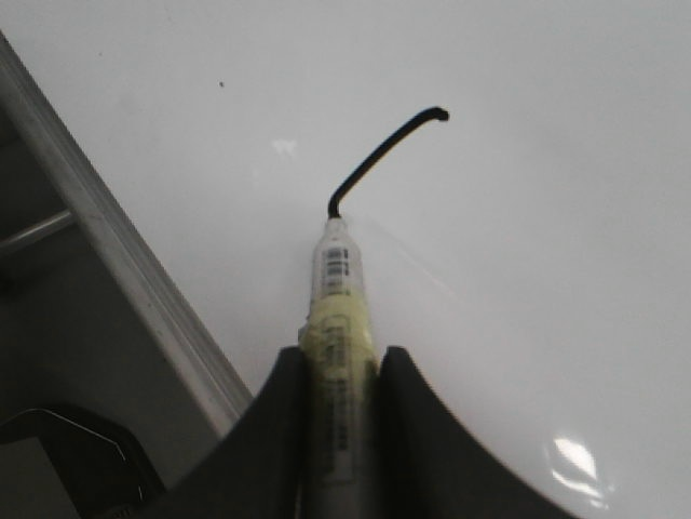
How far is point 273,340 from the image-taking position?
18.6 cm

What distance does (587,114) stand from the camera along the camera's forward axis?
0.19 metres

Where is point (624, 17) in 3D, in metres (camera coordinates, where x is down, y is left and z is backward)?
(-0.091, -0.108, -0.210)

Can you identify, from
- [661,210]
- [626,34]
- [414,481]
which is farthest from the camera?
[626,34]

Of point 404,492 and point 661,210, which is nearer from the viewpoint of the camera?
point 404,492

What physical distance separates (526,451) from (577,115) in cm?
11.7

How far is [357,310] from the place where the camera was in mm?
122

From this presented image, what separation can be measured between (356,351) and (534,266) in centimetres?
9.3

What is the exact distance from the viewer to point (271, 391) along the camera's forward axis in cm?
9.4

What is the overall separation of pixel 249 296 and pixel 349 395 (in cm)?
9.5

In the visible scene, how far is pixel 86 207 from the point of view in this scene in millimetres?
215

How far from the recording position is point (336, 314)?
11.9cm

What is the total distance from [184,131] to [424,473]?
0.553 ft

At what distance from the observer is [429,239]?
0.18 m

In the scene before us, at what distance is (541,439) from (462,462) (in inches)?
3.99

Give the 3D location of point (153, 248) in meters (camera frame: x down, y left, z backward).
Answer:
(0.000, 0.076, -0.205)

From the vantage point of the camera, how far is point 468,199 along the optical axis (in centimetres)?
18.8

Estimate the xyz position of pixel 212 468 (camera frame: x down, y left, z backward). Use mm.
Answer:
(30, 19, -72)

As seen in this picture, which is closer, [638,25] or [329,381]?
[329,381]

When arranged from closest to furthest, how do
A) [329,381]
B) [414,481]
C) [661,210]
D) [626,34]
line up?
[414,481] → [329,381] → [661,210] → [626,34]

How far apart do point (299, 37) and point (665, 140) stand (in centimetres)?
14.2

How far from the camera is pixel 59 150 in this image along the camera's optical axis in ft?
0.73
